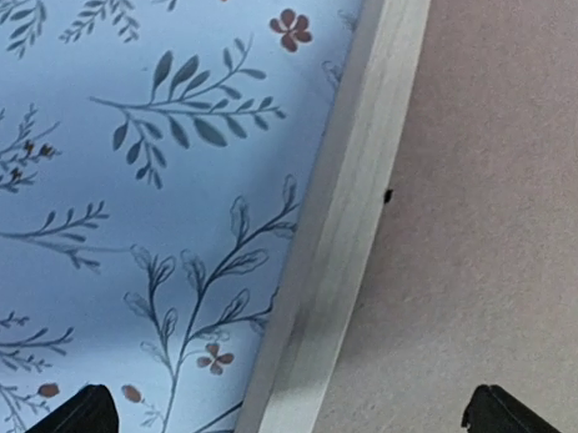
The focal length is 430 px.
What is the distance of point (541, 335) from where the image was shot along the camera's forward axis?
0.162 meters

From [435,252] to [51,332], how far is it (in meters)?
0.136

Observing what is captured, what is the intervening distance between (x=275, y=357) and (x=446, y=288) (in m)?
0.066

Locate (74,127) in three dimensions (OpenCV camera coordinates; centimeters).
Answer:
(-7.3, -2.9, 12.9)

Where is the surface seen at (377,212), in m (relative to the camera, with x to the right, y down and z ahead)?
(0.028, -0.001, 0.133)

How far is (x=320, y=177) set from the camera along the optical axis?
0.470ft

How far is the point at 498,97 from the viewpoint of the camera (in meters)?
0.152

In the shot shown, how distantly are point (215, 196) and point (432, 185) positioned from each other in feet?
0.247

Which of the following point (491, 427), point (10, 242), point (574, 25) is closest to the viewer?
point (491, 427)

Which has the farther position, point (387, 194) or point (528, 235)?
point (528, 235)

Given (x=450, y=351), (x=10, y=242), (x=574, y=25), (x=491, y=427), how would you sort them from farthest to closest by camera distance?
(x=574, y=25) → (x=450, y=351) → (x=10, y=242) → (x=491, y=427)

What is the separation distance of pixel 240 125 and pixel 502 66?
0.360 ft

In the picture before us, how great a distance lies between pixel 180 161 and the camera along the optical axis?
0.459 ft

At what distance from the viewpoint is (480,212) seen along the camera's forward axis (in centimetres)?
14.9

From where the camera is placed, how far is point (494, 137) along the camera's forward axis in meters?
0.152

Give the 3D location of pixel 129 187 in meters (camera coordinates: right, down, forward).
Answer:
(-0.053, -0.009, 0.135)

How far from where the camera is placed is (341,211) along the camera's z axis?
0.129 m

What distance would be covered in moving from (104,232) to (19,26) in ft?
0.270

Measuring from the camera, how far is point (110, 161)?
133 mm

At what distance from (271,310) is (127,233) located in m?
0.056

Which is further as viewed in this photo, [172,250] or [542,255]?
[542,255]

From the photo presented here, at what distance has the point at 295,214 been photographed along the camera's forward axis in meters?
0.152
